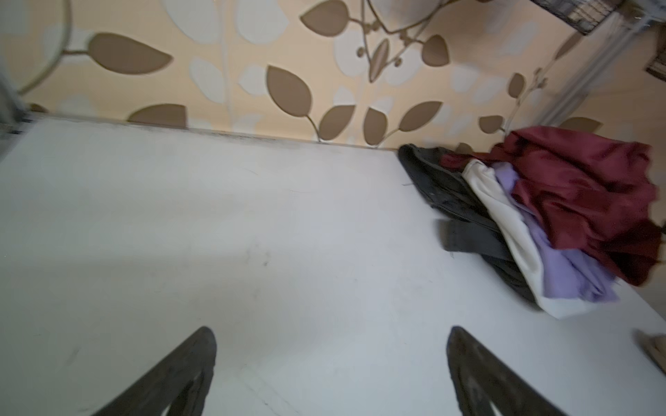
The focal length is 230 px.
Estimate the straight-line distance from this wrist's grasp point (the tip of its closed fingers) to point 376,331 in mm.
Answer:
231

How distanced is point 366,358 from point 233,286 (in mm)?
176

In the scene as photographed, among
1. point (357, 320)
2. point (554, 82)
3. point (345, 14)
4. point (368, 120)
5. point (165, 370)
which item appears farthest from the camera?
point (554, 82)

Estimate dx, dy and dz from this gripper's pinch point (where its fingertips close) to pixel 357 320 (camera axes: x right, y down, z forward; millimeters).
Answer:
(32, 85, 203)

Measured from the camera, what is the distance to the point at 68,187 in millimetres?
300

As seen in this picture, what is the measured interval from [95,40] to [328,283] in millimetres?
473

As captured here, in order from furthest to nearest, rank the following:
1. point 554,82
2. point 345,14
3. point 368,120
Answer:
point 554,82, point 368,120, point 345,14

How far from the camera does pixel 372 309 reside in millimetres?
313

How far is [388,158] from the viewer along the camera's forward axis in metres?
0.579

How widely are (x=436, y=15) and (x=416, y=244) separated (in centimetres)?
39.8

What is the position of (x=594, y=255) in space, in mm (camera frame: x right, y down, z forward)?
(412, 71, 365)

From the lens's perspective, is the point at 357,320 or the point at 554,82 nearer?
the point at 357,320

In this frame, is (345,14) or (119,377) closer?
(119,377)

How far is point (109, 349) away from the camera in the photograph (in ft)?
0.701

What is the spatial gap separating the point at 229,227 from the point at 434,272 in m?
0.329

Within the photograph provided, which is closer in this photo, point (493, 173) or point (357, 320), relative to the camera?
point (357, 320)

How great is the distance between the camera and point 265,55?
40.8 centimetres

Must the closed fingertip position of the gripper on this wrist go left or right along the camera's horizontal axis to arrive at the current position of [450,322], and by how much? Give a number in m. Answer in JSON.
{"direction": "right", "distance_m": 0.171}

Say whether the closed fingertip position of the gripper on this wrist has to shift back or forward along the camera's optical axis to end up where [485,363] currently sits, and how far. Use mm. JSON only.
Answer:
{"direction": "back", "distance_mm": 21}

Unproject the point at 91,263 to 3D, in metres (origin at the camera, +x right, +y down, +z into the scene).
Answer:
(-0.263, 0.058, 0.253)

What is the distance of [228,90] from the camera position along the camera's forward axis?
1.415 ft

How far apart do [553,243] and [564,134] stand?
18.5cm

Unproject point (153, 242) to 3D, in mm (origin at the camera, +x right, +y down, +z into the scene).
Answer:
(-220, 41, 286)

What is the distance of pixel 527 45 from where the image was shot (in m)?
0.522

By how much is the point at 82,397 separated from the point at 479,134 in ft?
2.887

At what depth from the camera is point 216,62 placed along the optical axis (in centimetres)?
39.7

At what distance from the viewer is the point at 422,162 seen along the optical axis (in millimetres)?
550
